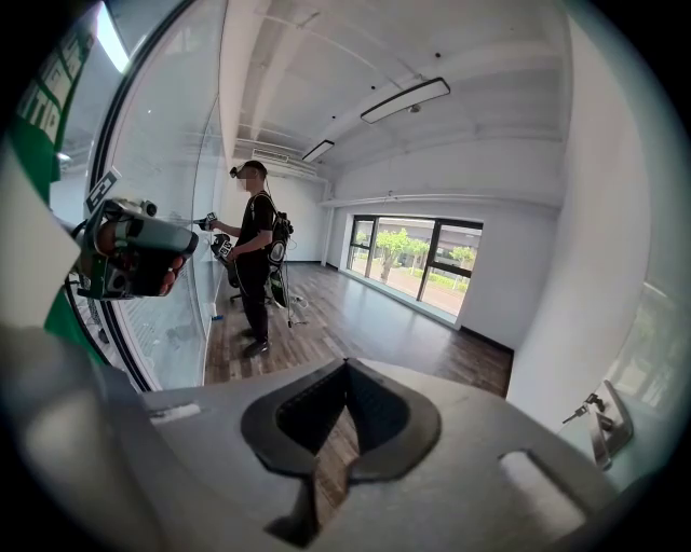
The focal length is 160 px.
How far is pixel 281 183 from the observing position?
4004 millimetres

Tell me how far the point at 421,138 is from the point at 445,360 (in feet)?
11.854

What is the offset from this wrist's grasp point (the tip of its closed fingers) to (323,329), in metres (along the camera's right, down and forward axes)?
(-0.312, 0.624, 1.868)

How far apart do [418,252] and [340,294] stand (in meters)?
1.824

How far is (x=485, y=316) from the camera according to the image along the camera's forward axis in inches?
76.83

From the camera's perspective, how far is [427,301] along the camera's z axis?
3090 mm

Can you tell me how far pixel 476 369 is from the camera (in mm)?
1438

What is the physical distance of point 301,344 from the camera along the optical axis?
1.634 m

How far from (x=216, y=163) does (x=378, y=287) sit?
373.5cm

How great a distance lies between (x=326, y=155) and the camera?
147.78 inches

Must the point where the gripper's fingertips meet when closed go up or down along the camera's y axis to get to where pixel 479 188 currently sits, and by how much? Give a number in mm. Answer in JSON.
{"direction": "up", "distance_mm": 1307}

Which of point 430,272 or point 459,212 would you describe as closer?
point 459,212

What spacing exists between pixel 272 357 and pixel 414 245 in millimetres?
3214

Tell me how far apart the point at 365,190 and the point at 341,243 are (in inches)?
64.36

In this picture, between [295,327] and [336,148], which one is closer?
[295,327]

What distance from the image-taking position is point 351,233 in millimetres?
4755

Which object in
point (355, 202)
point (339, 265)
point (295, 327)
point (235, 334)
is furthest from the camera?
point (339, 265)

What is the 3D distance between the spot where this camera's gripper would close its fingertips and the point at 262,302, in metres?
1.411

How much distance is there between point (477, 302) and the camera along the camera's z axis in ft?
6.799

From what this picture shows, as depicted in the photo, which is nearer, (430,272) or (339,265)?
(430,272)

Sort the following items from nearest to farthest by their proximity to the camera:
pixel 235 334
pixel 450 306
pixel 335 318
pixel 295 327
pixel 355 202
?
pixel 235 334
pixel 295 327
pixel 335 318
pixel 450 306
pixel 355 202

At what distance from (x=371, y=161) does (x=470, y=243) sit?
114.49 inches

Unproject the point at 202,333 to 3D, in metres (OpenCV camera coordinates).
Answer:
(-1.374, 0.548, 1.180)

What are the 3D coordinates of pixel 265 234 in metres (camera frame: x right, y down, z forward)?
(-0.594, -0.292, 1.066)

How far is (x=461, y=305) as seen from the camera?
2301 millimetres

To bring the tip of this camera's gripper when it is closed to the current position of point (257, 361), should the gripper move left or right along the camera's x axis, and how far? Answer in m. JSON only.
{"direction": "left", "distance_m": 0.819}

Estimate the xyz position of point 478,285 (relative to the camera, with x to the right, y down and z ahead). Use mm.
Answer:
(1952, 146, 2075)
